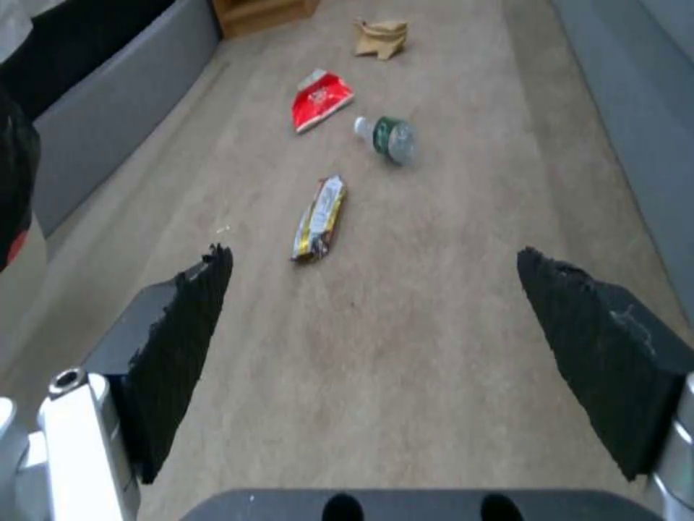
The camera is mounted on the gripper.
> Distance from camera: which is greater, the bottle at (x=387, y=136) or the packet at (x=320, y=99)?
packet
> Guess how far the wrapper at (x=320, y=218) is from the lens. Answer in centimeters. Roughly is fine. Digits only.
63
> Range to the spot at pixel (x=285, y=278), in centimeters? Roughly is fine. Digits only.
61
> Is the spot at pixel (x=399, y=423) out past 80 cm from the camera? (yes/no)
no
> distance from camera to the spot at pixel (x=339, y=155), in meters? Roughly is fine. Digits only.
0.78
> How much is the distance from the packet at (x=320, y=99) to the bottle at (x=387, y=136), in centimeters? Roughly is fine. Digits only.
30
